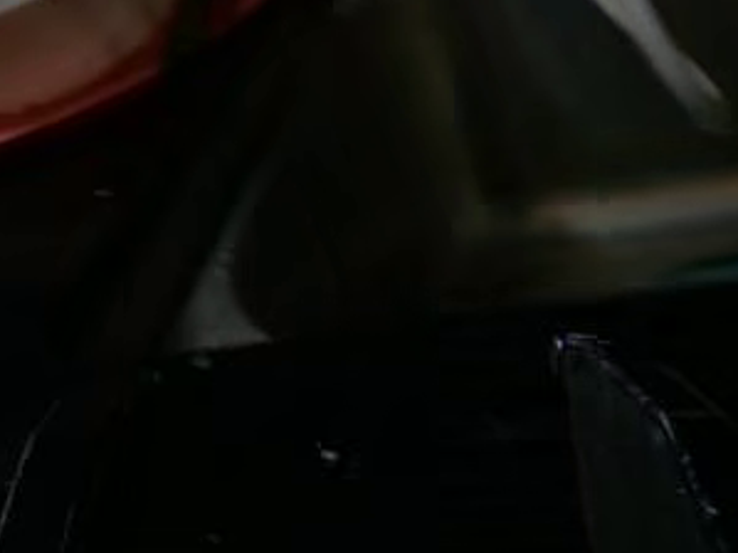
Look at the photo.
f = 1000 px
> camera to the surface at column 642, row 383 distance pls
9.4 cm
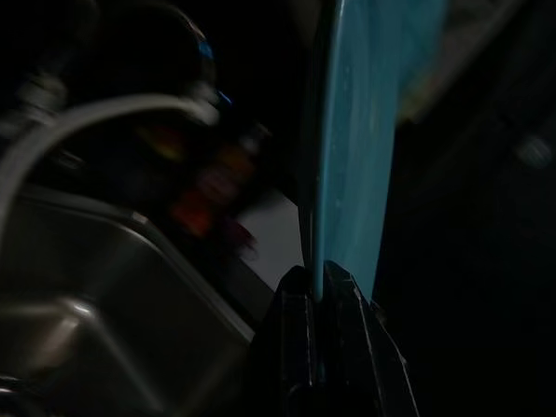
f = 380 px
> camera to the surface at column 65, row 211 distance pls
55.1 cm
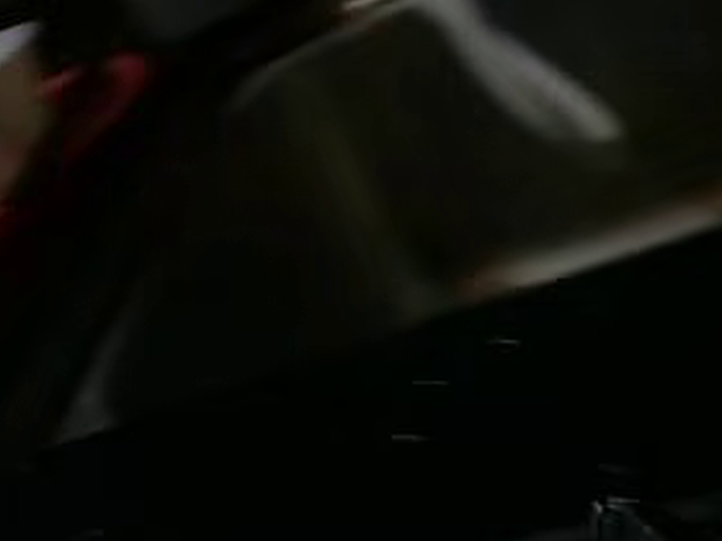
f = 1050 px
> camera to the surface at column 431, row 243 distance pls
58.4 cm
